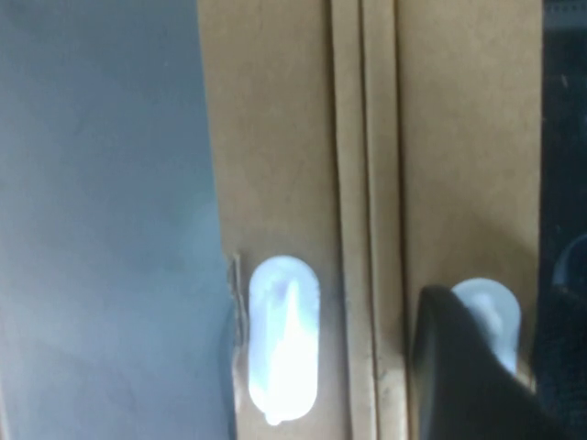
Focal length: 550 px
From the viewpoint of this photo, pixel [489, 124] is 4.4 inches away.
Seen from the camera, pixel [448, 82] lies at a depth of 4.3 inches.
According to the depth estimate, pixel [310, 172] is 4.8 inches from the camera.
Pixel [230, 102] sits 4.8 inches from the camera.
